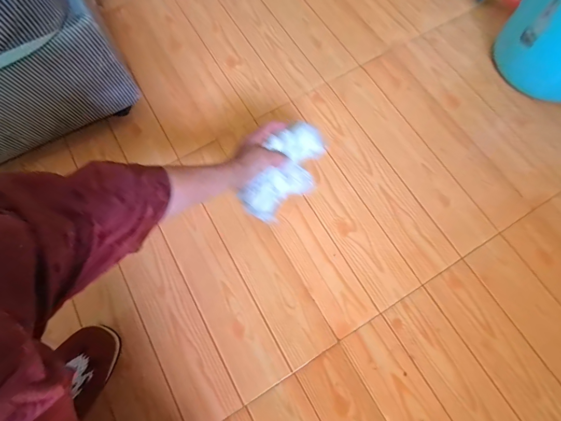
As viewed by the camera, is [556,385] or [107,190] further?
[556,385]

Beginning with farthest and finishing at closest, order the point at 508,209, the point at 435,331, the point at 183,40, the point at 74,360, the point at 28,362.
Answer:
the point at 183,40
the point at 508,209
the point at 435,331
the point at 74,360
the point at 28,362

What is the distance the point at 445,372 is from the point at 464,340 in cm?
7.2

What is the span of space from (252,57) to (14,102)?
1.706 ft

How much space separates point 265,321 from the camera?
56.3 centimetres

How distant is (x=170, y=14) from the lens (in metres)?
0.825

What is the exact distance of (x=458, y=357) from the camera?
1.776 ft

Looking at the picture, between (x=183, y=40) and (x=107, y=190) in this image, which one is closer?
(x=107, y=190)

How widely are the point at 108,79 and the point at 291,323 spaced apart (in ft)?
1.963

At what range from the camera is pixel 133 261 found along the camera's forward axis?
592 mm

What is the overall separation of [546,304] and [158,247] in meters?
0.791

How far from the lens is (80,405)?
0.490 meters

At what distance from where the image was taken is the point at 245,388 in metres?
0.535

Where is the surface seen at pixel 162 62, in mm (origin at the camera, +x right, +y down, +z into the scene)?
(-308, -385, 765)

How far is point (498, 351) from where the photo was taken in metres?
0.538

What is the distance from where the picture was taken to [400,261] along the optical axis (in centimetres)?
60.7

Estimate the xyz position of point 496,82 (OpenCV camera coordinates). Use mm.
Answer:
(543, -322, 735)

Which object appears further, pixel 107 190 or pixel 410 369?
pixel 410 369

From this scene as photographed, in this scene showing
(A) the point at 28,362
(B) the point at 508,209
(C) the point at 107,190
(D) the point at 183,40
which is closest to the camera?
(A) the point at 28,362

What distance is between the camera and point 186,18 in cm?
81.8

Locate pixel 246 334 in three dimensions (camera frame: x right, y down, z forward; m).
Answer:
(-0.066, 0.236, 0.559)

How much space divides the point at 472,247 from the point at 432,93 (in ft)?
1.245

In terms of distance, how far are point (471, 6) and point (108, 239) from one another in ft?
3.470
